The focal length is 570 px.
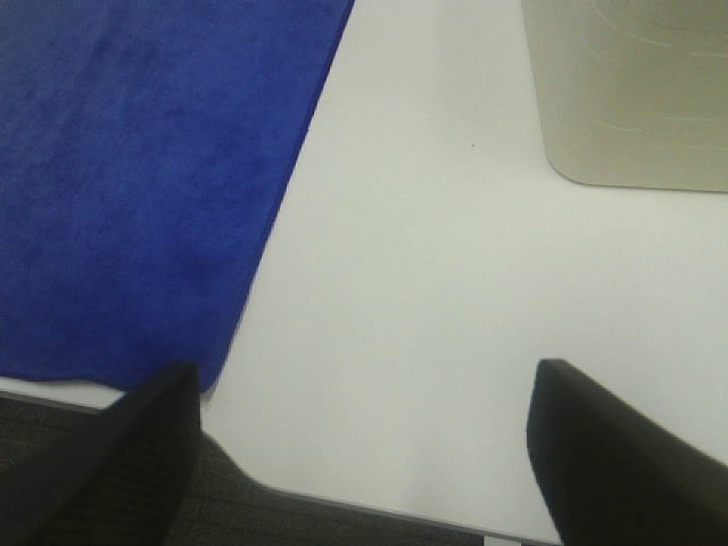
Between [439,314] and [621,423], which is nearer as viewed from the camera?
[621,423]

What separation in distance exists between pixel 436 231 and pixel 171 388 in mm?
326

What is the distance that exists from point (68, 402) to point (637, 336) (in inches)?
14.12

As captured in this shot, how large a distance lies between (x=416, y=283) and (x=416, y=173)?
0.098 meters

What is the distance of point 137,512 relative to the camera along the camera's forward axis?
0.297ft

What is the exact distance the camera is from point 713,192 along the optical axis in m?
0.433

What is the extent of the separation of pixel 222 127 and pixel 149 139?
0.057m

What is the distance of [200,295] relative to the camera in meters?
0.380

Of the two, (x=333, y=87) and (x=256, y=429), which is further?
(x=333, y=87)

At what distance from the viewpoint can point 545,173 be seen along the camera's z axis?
443 millimetres

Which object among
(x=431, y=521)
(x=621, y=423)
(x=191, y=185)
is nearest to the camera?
(x=621, y=423)

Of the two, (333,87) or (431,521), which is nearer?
(431,521)

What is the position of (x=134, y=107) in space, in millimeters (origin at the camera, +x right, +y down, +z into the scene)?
(-187, -119, 468)

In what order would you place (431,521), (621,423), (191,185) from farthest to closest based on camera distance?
1. (191,185)
2. (431,521)
3. (621,423)

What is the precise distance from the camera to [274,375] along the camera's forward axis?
35.5 centimetres

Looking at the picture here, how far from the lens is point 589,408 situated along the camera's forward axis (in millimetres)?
95

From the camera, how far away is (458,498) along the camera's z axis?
0.316 meters

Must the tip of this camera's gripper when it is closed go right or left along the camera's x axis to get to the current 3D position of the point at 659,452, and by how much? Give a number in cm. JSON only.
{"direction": "right", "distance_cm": 4.2}

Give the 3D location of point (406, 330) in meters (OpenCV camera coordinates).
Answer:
(0.028, 0.050, 0.372)

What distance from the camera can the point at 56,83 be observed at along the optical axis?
482 mm

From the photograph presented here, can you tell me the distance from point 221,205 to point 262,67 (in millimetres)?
146

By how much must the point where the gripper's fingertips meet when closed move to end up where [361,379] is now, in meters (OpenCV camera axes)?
(-0.002, 0.047, 0.234)

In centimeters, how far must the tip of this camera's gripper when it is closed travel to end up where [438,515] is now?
22.5

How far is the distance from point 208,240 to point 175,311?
2.24 inches

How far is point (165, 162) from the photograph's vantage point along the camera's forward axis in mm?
439

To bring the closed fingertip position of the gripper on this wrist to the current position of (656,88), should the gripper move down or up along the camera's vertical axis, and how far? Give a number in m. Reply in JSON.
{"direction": "up", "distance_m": 0.130}

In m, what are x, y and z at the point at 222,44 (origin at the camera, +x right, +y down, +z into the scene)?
(-0.126, -0.185, 0.508)
